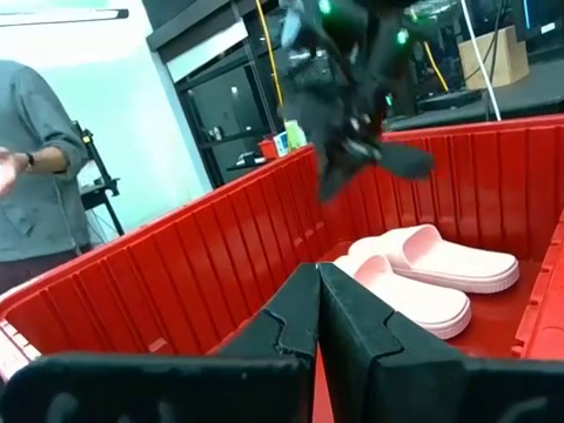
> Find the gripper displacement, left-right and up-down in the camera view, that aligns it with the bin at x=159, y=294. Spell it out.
left seventeen centimetres, down twenty centimetres
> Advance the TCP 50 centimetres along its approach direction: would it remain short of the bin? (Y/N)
N
